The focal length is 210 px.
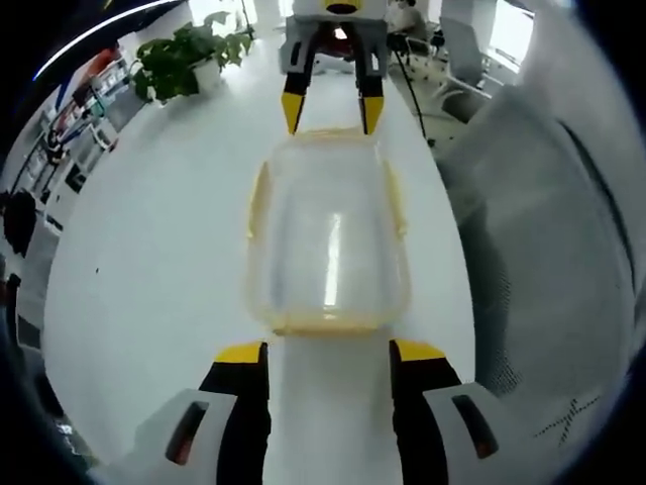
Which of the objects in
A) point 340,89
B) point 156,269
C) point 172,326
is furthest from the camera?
point 340,89

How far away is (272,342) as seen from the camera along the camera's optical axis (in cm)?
17.9

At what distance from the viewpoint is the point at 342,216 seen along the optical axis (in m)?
0.235

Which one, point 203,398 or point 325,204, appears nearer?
point 203,398

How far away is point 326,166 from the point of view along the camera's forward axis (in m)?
0.271

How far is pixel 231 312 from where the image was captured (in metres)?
0.192

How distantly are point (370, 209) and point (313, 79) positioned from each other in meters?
0.425

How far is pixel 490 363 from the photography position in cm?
15.4

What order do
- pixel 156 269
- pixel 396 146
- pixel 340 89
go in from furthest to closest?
pixel 340 89, pixel 396 146, pixel 156 269

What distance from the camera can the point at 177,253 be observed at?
0.224 m

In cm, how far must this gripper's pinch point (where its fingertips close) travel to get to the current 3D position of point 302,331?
6.9

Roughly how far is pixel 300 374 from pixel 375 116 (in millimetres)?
257

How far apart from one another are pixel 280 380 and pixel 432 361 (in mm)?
146

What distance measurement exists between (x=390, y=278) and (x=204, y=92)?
657 millimetres

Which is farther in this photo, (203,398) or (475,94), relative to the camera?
(475,94)

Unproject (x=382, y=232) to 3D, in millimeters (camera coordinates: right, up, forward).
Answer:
(57, 11, 224)

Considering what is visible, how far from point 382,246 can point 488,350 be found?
172 mm

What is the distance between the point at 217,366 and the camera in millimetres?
71

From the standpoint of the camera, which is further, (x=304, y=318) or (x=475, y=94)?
(x=475, y=94)

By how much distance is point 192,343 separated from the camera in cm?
17.6

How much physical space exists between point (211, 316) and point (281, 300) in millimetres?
80

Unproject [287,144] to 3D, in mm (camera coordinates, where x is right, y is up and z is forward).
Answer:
(-62, 148, 297)

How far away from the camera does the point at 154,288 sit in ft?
0.669

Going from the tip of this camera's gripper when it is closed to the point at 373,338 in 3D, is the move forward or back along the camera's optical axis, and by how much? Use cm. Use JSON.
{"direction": "forward", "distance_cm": 5.3}

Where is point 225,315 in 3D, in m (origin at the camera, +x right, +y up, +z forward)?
(-0.104, -0.073, 0.190)

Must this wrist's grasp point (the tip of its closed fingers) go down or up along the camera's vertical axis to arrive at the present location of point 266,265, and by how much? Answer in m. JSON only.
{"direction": "up", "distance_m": 0.028}

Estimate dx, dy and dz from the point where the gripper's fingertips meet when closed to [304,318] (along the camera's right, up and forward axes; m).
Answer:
(-0.019, -0.019, 0.064)
